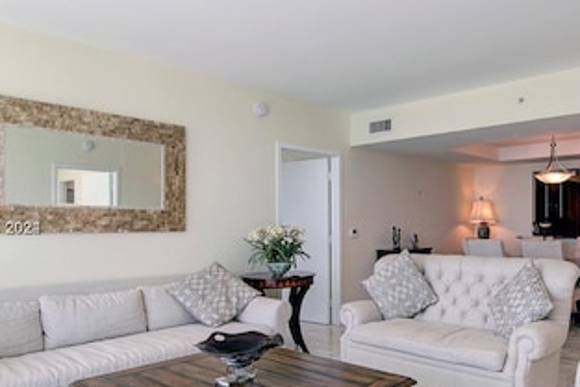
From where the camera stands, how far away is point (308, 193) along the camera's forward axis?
20.3ft

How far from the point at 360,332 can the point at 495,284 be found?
41.6 inches

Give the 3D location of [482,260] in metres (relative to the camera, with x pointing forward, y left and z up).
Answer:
(3.49, -1.47, -0.51)

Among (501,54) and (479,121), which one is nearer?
(501,54)

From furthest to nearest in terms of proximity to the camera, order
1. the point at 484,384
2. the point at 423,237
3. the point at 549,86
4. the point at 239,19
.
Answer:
the point at 423,237
the point at 549,86
the point at 239,19
the point at 484,384

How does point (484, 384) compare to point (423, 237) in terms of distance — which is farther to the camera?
point (423, 237)

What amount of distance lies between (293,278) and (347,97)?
2053 millimetres

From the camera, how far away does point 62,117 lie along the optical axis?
408 cm

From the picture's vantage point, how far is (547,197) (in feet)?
23.8

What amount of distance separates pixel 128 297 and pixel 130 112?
1.53 metres

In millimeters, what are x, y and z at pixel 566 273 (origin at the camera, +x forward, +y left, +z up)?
(2940, -1843, -531)

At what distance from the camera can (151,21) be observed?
365 cm

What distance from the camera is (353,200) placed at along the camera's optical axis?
239 inches

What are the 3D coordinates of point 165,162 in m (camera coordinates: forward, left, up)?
(4.54, 0.99, 0.24)

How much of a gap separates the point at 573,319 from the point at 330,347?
9.75 feet

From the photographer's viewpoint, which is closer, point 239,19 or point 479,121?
point 239,19

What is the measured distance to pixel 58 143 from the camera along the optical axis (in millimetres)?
4079

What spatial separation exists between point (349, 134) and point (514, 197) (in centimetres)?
342

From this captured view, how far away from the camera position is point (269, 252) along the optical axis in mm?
4529

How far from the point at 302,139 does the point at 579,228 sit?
4.78 meters

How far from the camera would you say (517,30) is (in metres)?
3.26

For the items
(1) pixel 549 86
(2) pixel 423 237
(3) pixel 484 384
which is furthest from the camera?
(2) pixel 423 237

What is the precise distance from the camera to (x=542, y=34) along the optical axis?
328 cm
